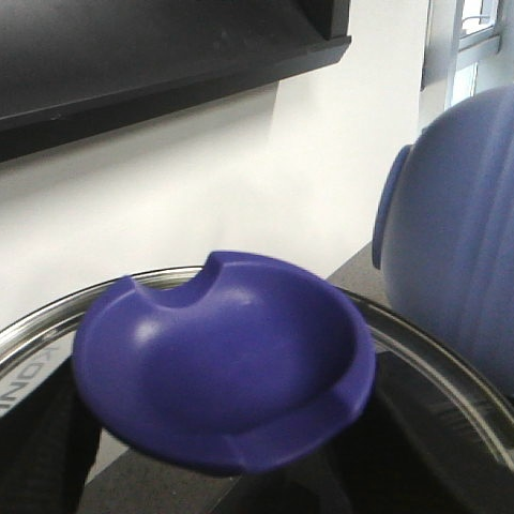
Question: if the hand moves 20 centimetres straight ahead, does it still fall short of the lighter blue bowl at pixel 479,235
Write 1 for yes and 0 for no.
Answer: 0

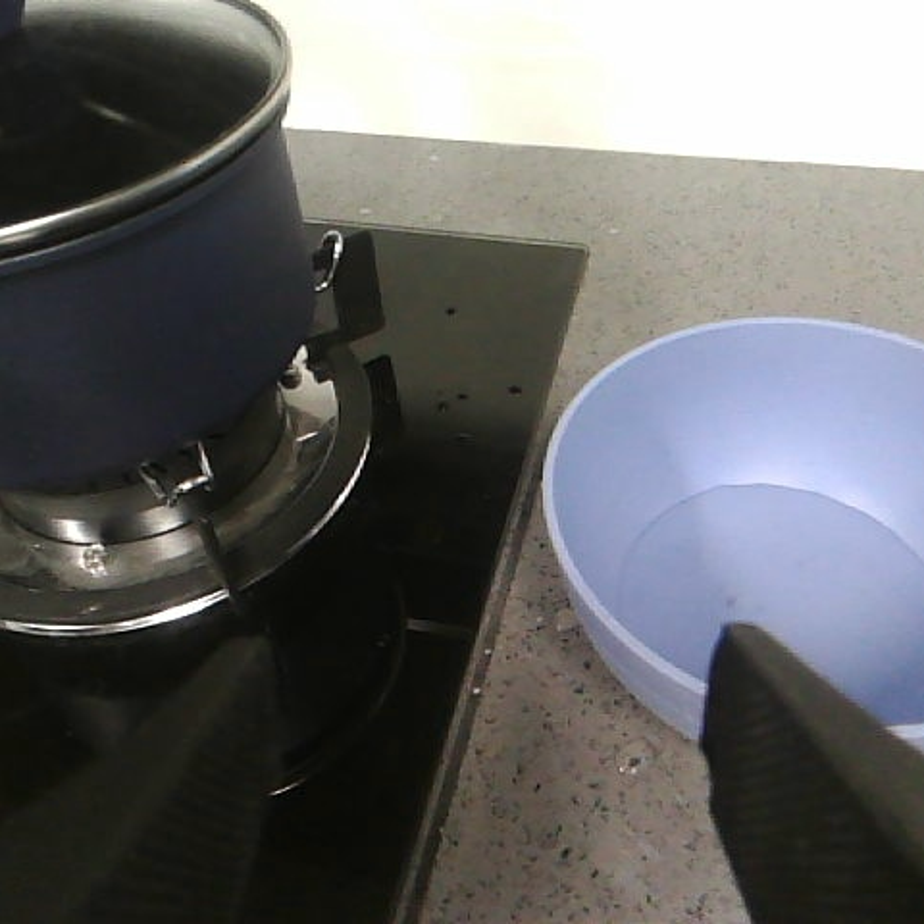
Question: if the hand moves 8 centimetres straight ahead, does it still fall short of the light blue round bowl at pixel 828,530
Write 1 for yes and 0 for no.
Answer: 1

